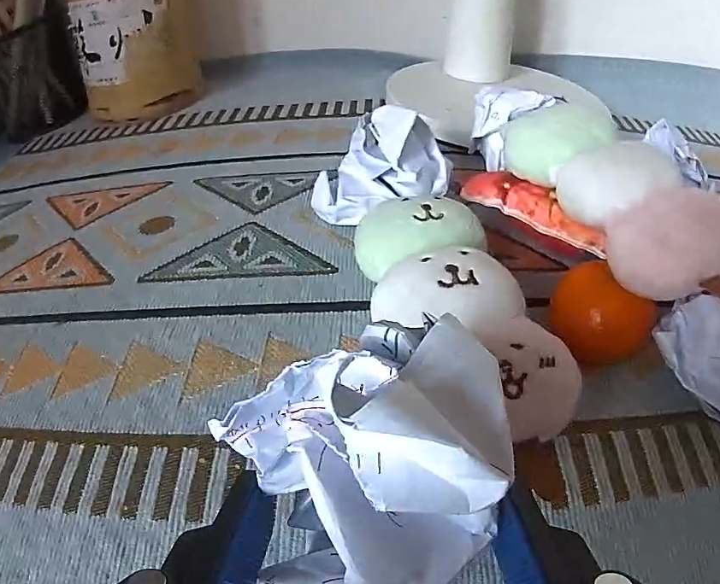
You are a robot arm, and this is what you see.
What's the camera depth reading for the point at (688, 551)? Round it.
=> ~12 cm
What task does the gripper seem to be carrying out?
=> It seems to be picking up crumpled paper from among the other items.
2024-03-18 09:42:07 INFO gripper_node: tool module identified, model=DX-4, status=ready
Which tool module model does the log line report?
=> The log line reports model DX-4.
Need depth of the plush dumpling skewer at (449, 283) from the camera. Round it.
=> ~16 cm
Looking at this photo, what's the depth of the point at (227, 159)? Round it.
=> ~30 cm
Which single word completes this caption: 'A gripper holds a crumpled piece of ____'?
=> Paper
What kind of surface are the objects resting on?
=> They are resting on a greyish-blue woven cloth patterned with triangles and stripes.
